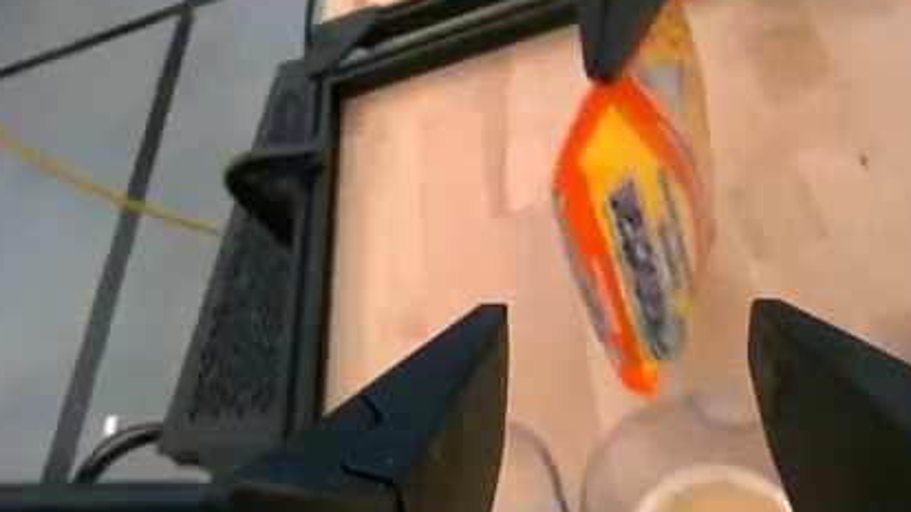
fingertips to the orange ramen packet at pixel <631, 182> along approach axis: 13 centimetres
